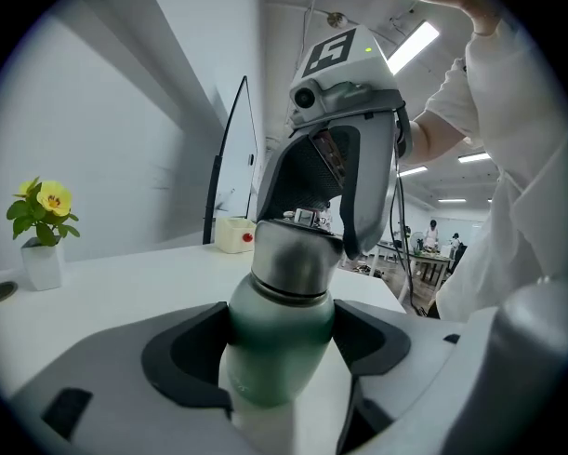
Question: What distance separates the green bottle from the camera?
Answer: approximately 0.07 metres

